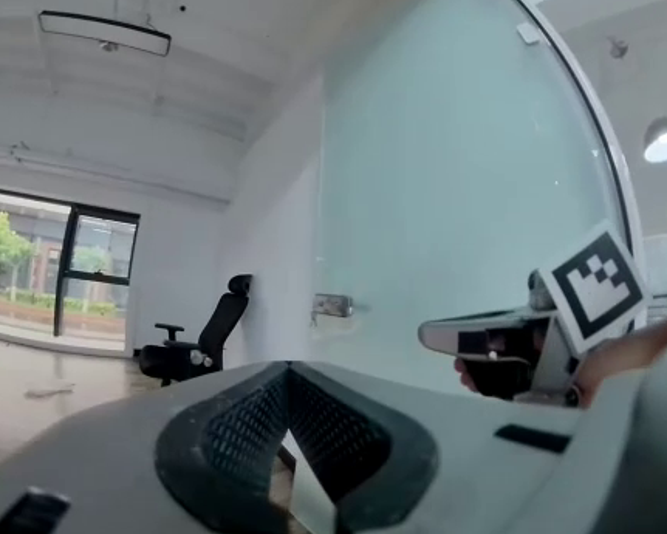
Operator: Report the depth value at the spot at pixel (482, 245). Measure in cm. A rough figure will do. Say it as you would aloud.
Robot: fifty-five centimetres
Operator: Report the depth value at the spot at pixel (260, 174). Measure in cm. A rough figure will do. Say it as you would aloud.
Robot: one hundred ninety-six centimetres
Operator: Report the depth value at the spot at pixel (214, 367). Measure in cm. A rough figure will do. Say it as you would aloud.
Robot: one hundred sixty-one centimetres
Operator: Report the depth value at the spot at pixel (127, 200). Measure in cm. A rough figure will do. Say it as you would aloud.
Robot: two hundred eight centimetres
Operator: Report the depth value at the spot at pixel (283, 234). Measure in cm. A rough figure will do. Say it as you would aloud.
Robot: one hundred fifty-three centimetres
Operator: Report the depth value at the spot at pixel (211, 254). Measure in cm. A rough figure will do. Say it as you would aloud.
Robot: two hundred seventy-four centimetres
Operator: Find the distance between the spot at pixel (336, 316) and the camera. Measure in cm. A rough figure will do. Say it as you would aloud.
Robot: eighty-three centimetres
